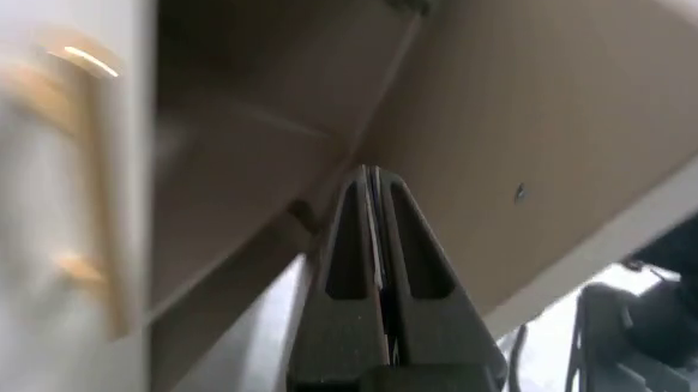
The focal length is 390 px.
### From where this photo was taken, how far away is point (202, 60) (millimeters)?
598 mm

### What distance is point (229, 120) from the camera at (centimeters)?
51.4 cm

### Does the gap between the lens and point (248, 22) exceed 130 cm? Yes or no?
no

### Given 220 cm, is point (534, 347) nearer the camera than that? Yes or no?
yes

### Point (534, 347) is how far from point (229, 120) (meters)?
0.837 m

